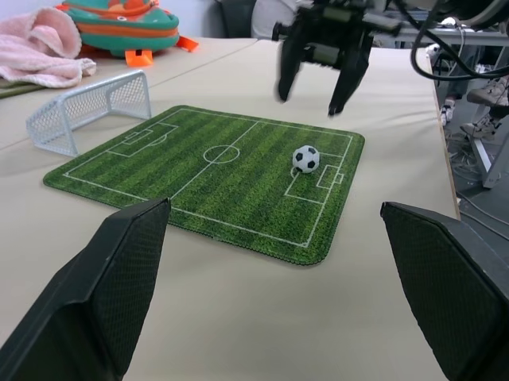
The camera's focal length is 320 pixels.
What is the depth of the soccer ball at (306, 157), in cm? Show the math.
True span ~ 2.3 cm
Endpoints: (306, 145), (306, 173)
Span in the image = 173 - 145 = 28 px
Depth = focal length * true span / span in the image = 320 * 2.3 / 28 = 26.3 cm
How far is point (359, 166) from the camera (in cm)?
26.8
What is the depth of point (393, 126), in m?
0.341
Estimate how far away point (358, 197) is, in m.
0.229
